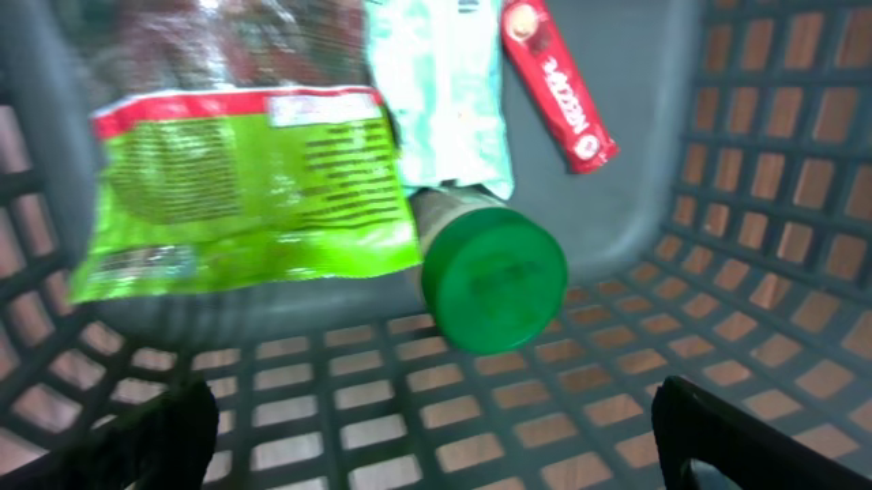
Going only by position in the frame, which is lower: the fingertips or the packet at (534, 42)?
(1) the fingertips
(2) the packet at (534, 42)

1

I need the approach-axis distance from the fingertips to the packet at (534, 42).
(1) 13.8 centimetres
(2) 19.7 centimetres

2

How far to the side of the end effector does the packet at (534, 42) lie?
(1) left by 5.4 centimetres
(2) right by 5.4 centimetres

2

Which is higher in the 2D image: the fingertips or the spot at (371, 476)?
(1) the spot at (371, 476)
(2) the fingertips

2

